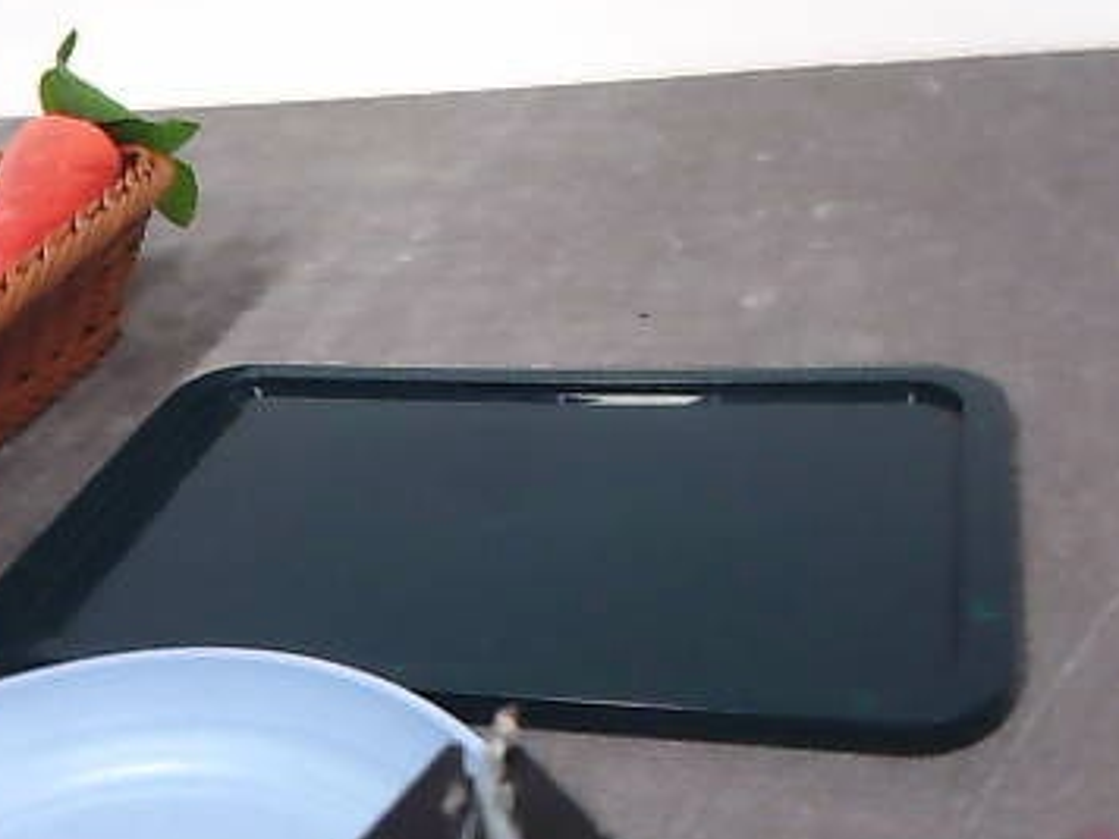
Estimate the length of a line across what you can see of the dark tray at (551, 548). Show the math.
Real span ≈ 26.9 cm
Edges: (20, 558), (1020, 562)
Span in pixels = √((1020 - 20)² + (562 - 558)²) = 1000 px
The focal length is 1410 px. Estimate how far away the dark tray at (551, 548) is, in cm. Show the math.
Depth = focal length × real span / span in pixels = 1410 × 26.9 / 1000 = 37.9 cm
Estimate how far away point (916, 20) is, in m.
0.691
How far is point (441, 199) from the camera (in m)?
0.635
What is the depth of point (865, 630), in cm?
33.1
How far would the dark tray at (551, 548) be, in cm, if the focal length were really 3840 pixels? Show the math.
Depth = focal length × real span / span in pixels = 3840 × 26.9 / 1000 = 103.3 cm
